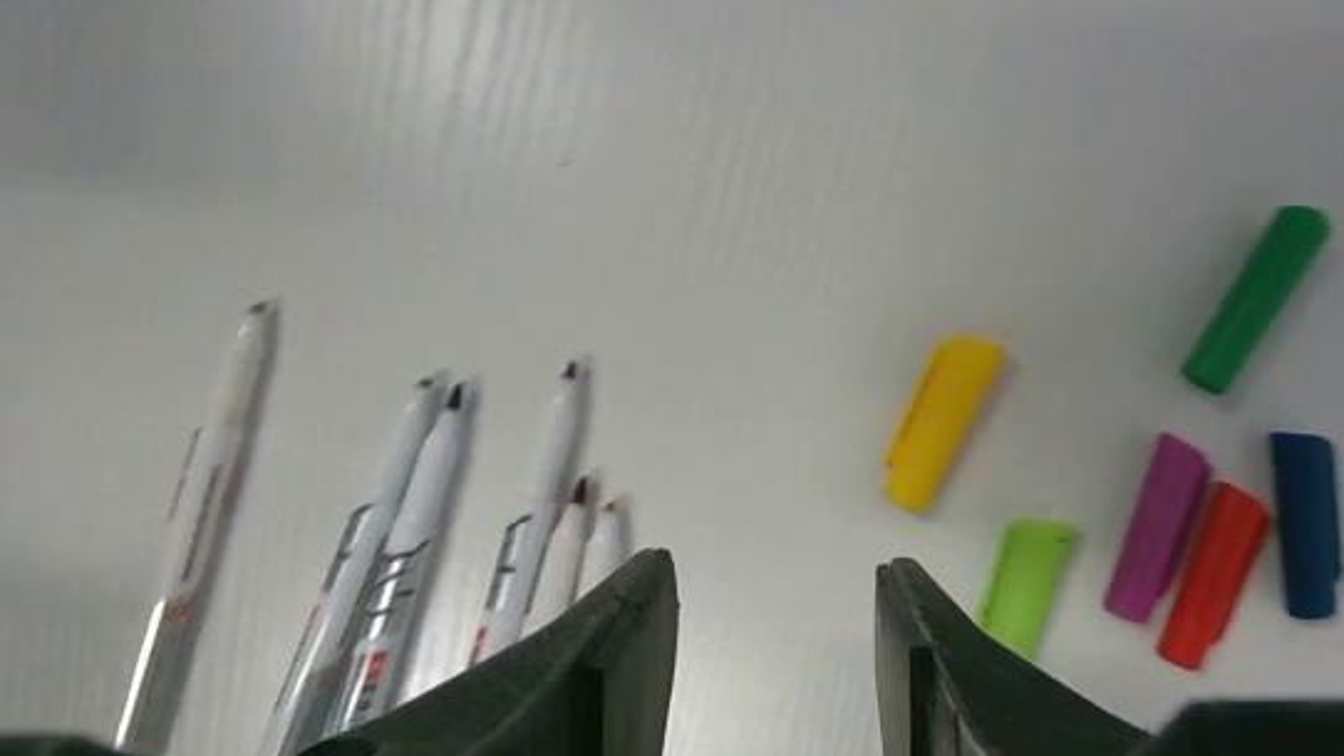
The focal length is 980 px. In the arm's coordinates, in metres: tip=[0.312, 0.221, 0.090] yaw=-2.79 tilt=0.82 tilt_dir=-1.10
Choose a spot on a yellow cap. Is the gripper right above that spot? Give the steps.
Yellow cap: at (960, 370)
Where the gripper would land: (840, 506)
Offset right in the image ≈ 0.026 m
Offset up in the image ≈ 0.031 m
Image right, in the arm's axes = (cos(yaw), sin(yaw)) = (cos(-2.79), sin(-2.79)) = (-0.939, -0.344)
Image up, in the arm's axes = (-sin(yaw), cos(yaw)) = (0.344, -0.939)
Move = offset right · image right + offset up · image up = 0.026 · (-0.939, -0.344) + 0.031 · (0.344, -0.939) = (-0.014, -0.038) m
Goal = tip + move = (0.312, 0.221) + (-0.014, -0.038) = (0.298, 0.183) m
Distance to move = √((-0.014)² + (-0.038)²) = 0.040 m
Lined up (within 0.02 m)? 0.040 ≥ 0.02, so no
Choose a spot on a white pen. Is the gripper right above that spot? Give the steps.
White pen: at (202, 506)
Where the gripper would land: (840, 506)
Offset right in the image ≈ -0.160 m
Offset up in the image ≈ -0.004 m
Image right, in the arm's axes = (cos(yaw), sin(yaw)) = (cos(-2.79), sin(-2.79)) = (-0.939, -0.344)
Image up, in the arm's axes = (-sin(yaw), cos(yaw)) = (0.344, -0.939)
Move = offset right · image right + offset up · image up = -0.160 · (-0.939, -0.344) + (-0.004) · (0.344, -0.939) = (0.149, 0.059) m
Goal = tip + move = (0.312, 0.221) + (0.149, 0.059) = (0.461, 0.280) m
Distance to move = √(0.149² + 0.059²) = 0.160 m
Lined up (within 0.02 m)? 0.160 ≥ 0.02, so no
